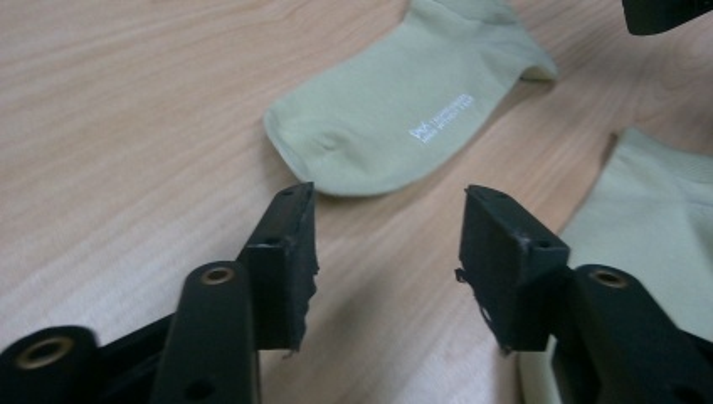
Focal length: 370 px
How far away from the viewer does pixel <22, 226> sit in cm? Digits only.
Answer: 13.2
How far away from the viewer does pixel <86, 243> sit in cm? Digits only.
Answer: 13.2
How far away from the viewer does pixel <683, 246> sit in cm? Digits only.
Answer: 16.8
How far away from the viewer does pixel <22, 202> sit in cm? Digits only.
Answer: 13.5
How far away from the viewer does pixel <681, 159> sit in cm? Digits only.
Answer: 19.6
How far away from the viewer does pixel <251, 91> sit in cm? Digits only.
Answer: 17.7
